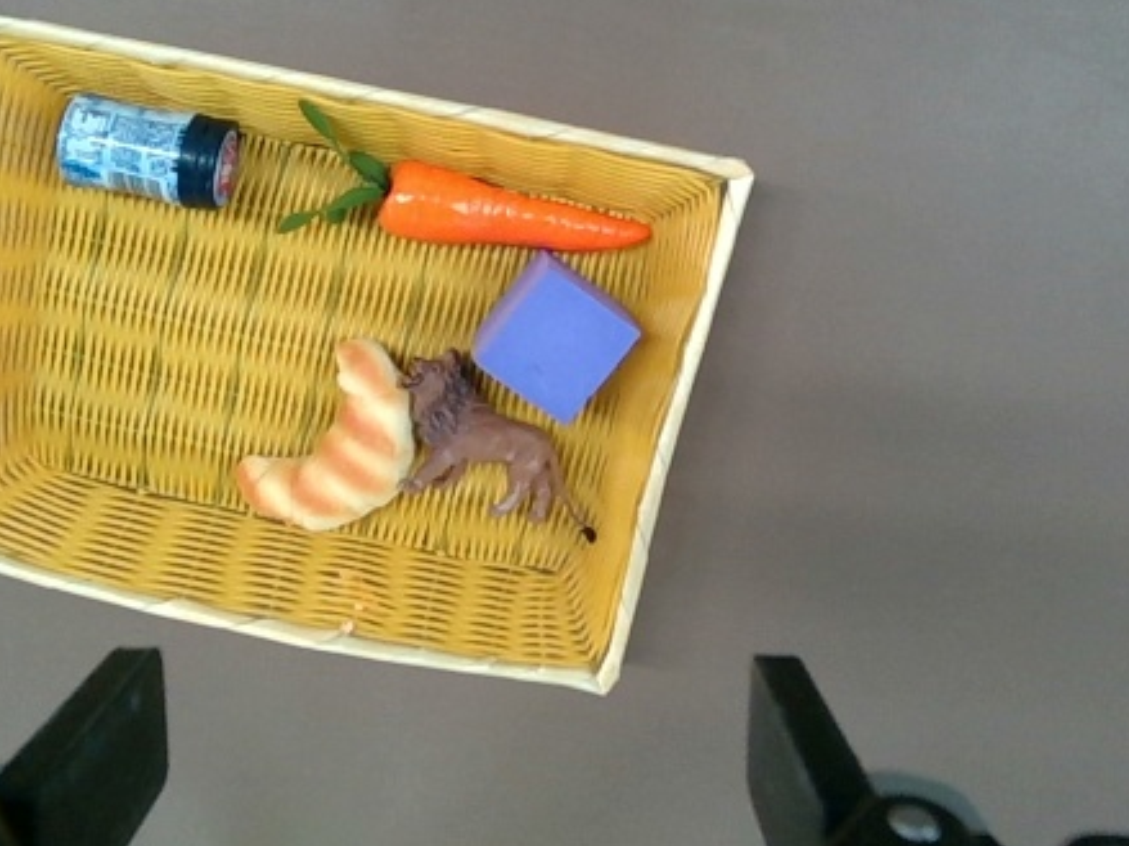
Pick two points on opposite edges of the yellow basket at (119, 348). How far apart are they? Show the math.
Real span ≈ 29.1 cm
Opposite edges: (247, 631), (354, 86)
Span in the image = √((354 - 247)² + (631 - 86)²) = 555 px
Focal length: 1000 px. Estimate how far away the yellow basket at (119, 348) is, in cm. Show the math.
Distance = focal length × real span / span in the image = 1000 × 29.1 / 555 = 52.4 cm
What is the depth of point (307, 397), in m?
0.569
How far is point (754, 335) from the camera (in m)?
0.564
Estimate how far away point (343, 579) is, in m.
0.563
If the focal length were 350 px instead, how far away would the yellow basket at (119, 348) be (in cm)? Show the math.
Distance = focal length × real span / span in the image = 350 × 29.1 / 555 = 18.4 cm
